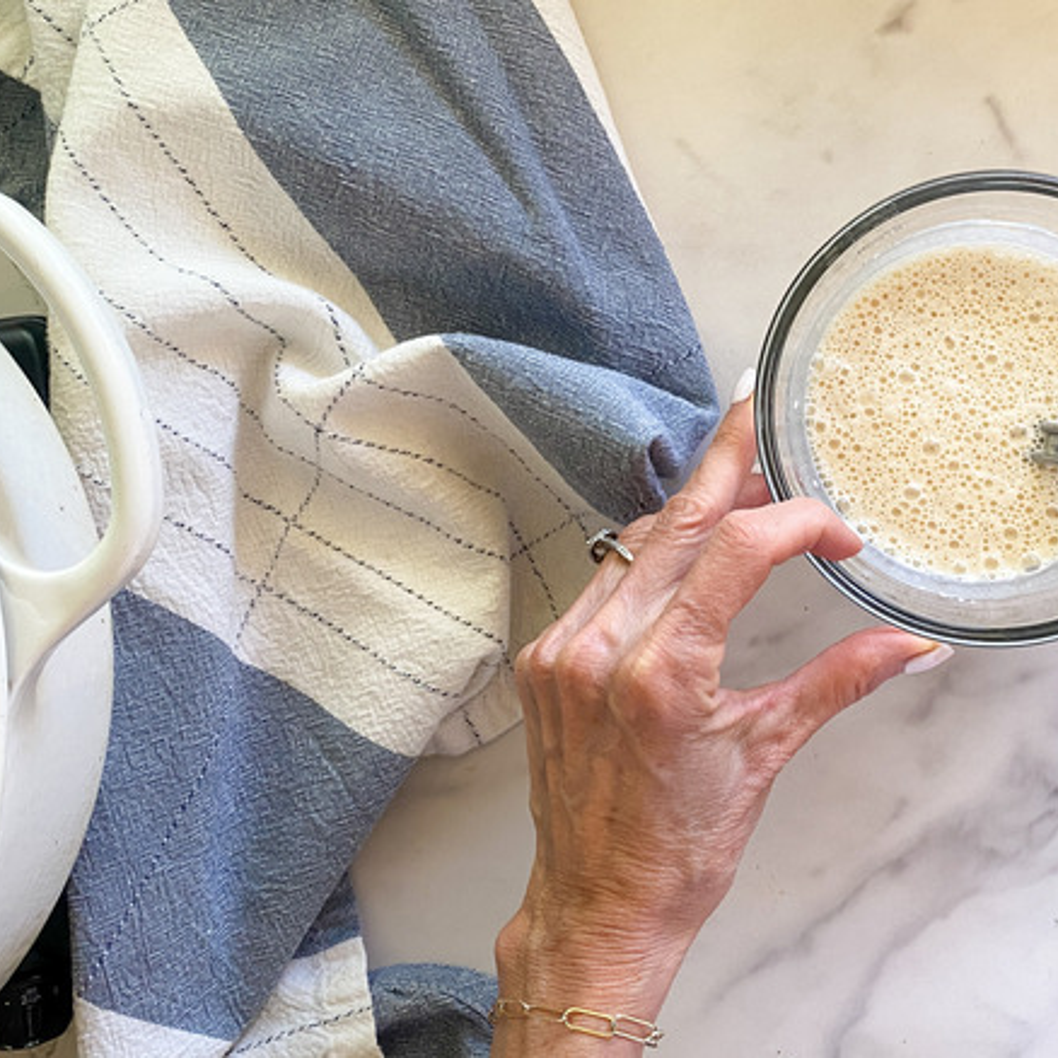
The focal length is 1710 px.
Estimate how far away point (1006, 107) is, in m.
0.543
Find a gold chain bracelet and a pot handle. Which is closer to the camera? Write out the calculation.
Gold chain bracelet: at (583, 1020), depth ≈ 48.6 cm
Pot handle: at (97, 351), depth ≈ 39.0 cm
Comparison: 39.0 < 48.6
Closer: pot handle
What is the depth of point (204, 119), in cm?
50.6
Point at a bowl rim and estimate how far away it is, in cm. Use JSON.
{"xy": [962, 189], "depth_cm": 49.2}
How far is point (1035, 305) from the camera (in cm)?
50.5
